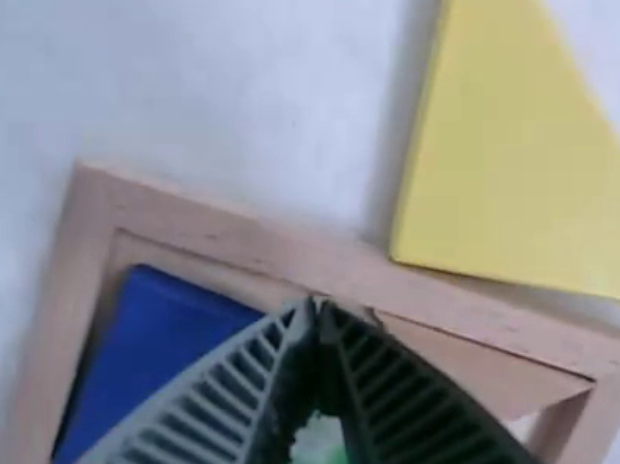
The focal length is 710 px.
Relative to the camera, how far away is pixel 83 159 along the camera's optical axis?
0.133 metres

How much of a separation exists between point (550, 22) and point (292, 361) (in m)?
0.074

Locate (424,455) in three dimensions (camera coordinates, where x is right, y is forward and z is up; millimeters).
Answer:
(15, 96, -29)

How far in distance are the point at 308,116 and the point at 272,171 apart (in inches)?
0.49

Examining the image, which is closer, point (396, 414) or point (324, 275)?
point (396, 414)

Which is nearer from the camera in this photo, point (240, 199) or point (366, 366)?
point (366, 366)

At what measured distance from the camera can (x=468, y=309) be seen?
0.136 m

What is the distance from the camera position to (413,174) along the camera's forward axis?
0.429 ft

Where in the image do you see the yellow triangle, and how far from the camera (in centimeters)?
(529,165), 13.0 centimeters

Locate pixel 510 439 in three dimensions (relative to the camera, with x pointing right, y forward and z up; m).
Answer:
(0.027, 0.096, -0.027)

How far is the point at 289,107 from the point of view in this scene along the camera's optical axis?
12.9cm

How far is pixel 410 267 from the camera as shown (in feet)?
0.445

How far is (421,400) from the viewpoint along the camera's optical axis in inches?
4.04

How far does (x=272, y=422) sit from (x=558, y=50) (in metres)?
0.080

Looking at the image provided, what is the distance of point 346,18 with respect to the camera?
0.124 meters

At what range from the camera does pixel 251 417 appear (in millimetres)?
100
